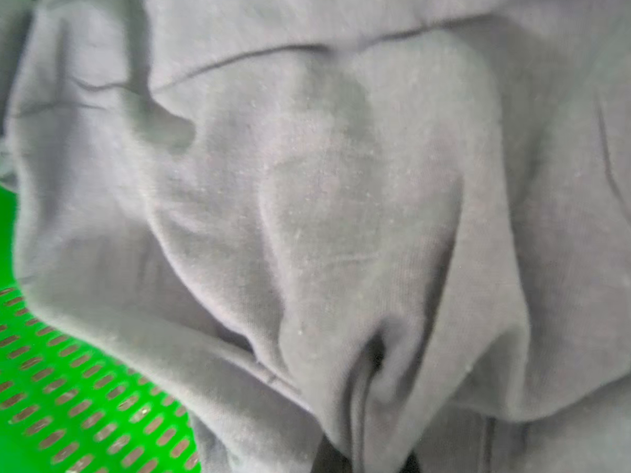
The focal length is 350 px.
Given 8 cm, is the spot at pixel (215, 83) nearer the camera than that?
Nope.
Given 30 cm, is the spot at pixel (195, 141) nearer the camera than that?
Yep.
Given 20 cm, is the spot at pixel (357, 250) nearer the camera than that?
Yep.
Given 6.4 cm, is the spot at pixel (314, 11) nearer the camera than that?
Nope.
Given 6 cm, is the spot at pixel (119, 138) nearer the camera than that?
Nope.
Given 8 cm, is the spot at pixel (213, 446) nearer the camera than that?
Nope.
